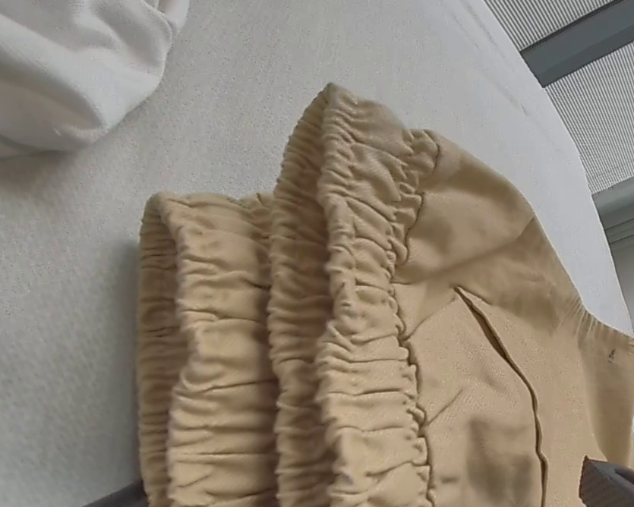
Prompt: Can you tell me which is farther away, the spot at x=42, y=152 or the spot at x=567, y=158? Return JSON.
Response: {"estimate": "spot at x=567, y=158"}

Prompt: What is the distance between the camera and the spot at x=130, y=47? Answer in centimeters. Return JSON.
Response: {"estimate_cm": 9.6}

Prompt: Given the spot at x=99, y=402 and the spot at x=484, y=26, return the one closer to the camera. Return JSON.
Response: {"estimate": "spot at x=99, y=402"}

